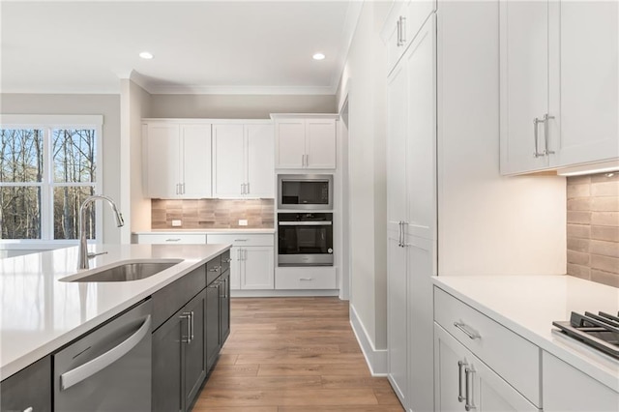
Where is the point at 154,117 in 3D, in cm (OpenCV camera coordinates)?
(-224, -128, 526)

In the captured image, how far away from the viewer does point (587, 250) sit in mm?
1479

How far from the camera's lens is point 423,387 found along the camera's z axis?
172 cm

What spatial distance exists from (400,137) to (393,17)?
0.71 m

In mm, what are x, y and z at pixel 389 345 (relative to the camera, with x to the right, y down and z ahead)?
(526, 922, 2402)

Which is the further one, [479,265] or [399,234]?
[399,234]

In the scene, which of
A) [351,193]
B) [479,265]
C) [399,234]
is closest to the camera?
[479,265]

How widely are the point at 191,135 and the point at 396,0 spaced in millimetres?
3608

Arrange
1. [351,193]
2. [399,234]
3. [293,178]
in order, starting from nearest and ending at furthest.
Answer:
[399,234]
[351,193]
[293,178]

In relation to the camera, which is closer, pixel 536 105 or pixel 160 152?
pixel 536 105

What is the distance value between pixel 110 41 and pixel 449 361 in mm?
4222

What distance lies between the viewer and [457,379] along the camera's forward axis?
4.42ft

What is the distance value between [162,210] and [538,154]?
16.2 feet

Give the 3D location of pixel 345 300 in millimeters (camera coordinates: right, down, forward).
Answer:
(462, 1202, 4645)

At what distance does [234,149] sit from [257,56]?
52.7 inches

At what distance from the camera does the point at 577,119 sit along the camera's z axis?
3.63 ft

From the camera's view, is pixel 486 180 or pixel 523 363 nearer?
pixel 523 363

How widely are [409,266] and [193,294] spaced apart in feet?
4.01

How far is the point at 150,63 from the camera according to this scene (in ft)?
14.4

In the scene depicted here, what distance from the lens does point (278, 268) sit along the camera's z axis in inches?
189

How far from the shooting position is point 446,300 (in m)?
1.45

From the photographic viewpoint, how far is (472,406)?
4.04 ft

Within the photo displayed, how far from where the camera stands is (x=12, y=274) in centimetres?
160
